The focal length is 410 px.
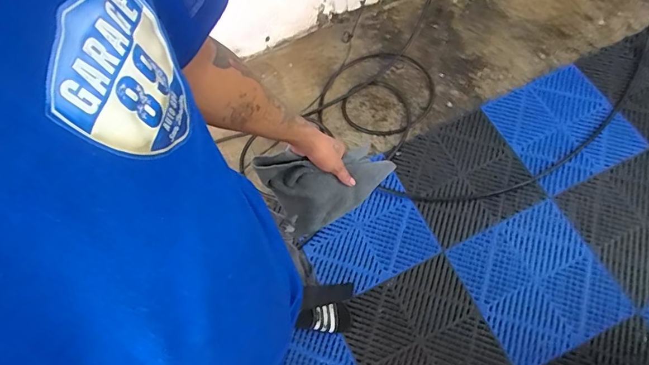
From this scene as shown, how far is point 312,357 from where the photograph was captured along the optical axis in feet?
3.989

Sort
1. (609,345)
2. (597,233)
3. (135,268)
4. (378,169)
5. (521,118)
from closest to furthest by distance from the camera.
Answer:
(135,268), (378,169), (609,345), (597,233), (521,118)

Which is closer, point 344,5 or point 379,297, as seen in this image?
point 379,297

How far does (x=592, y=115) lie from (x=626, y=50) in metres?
0.428

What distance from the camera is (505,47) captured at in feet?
5.485

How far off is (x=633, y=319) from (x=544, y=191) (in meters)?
0.444

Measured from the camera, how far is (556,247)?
4.306 feet

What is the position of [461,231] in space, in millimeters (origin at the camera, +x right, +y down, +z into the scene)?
(444, 160, 1337)

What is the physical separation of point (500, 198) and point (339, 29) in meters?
0.949

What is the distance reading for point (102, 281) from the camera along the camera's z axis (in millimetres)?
203

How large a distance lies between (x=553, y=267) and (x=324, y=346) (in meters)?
0.749

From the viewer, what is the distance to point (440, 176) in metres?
1.434

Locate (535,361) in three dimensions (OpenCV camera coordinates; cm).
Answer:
(59.6, 50.7, 116.4)

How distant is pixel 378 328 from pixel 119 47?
3.964ft

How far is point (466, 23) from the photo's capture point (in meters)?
1.763

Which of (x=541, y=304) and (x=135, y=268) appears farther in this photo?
(x=541, y=304)

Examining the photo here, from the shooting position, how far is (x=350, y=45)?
1.672 metres

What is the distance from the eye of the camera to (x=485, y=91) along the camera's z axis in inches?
62.30

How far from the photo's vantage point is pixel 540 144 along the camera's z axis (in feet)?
4.813

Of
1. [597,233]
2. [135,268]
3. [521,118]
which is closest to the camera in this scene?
[135,268]

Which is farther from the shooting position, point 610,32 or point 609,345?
point 610,32

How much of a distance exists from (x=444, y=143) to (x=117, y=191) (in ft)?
4.576

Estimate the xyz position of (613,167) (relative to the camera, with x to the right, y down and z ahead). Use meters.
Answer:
(0.982, -0.052, 1.402)
